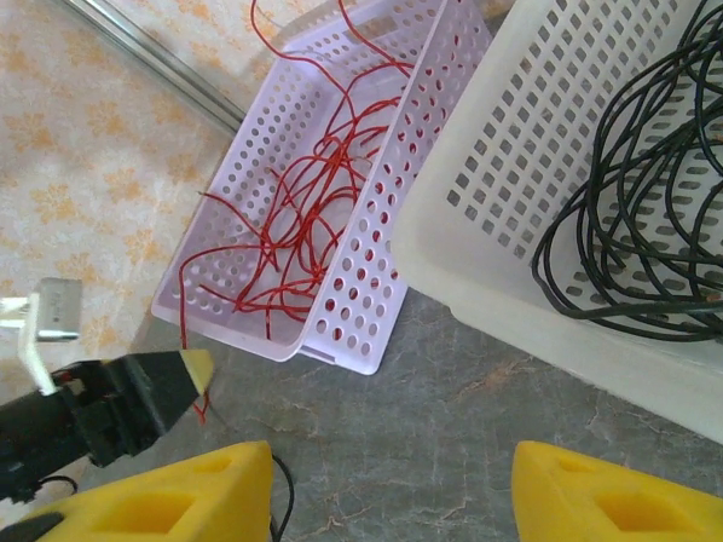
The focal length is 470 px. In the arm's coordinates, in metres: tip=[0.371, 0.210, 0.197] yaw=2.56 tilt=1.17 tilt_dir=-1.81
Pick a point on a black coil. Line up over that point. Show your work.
Black coil: at (694, 293)
Spot straight below the gripper: (642, 539)
Error right in the image ≈ 0.057 m
Error up in the image ≈ 0.099 m
Image right, in the arm's axes = (cos(yaw), sin(yaw)) = (cos(2.56), sin(2.56)) = (-0.836, 0.549)
Image up, in the arm's axes = (-sin(yaw), cos(yaw)) = (-0.549, -0.836)
Move = error right × image right + error up × image up = 0.057 × (-0.836, 0.549) + 0.099 × (-0.549, -0.836) = (-0.102, -0.051) m
Target = tip + move = (0.371, 0.210) + (-0.102, -0.051) = (0.269, 0.159) m
Distance to move = √((-0.102)² + (-0.051)²) = 0.114 m
Lined up before the move (within 0.02 m)? 0.114 ≥ 0.02, so no
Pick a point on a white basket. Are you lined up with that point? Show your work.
White basket: at (509, 157)
Spot straight below the gripper: (642, 539)
Error right in the image ≈ 0.002 m
Error up in the image ≈ 0.179 m
Image right, in the arm's axes = (cos(yaw), sin(yaw)) = (cos(2.56), sin(2.56)) = (-0.836, 0.549)
Image up, in the arm's axes = (-sin(yaw), cos(yaw)) = (-0.549, -0.836)
Move = error right × image right + error up × image up = 0.002 × (-0.836, 0.549) + 0.179 × (-0.549, -0.836) = (-0.100, -0.149) m
Target = tip + move = (0.371, 0.210) + (-0.100, -0.149) = (0.271, 0.061) m
Distance to move = √((-0.100)² + (-0.149)²) = 0.179 m
Lined up (within 0.02 m)? 0.179 ≥ 0.02, so no
